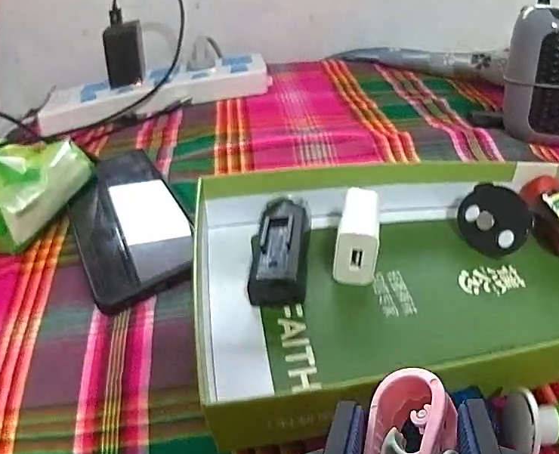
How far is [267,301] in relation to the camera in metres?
0.22

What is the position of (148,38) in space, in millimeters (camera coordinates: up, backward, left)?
(245, -562, 183)

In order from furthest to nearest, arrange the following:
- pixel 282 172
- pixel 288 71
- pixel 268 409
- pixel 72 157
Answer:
pixel 288 71 > pixel 72 157 > pixel 282 172 > pixel 268 409

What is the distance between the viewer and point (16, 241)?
283 millimetres

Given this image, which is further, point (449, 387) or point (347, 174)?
point (347, 174)

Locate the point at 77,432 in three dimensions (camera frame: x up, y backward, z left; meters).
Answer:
(-0.088, -0.188, 0.100)

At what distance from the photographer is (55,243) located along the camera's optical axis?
303 mm

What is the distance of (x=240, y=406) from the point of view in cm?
14.8

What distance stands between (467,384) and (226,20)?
1.754ft

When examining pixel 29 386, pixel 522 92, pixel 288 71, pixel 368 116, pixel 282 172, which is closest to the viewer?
pixel 29 386

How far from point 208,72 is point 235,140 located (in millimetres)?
141

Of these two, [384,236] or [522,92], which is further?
[522,92]

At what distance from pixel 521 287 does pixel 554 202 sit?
0.215ft

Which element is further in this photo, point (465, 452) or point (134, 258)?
point (134, 258)

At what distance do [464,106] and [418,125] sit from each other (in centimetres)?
7.8

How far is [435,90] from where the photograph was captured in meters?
0.49

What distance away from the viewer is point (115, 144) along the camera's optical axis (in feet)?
1.36

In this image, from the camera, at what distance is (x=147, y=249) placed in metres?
0.27

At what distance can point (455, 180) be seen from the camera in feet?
0.92

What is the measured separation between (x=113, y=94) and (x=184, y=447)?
0.39 metres

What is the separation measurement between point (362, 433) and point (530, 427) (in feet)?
0.27

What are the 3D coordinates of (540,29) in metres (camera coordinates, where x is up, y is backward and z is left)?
(0.174, -0.318, -0.201)

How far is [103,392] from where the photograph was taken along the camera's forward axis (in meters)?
0.20
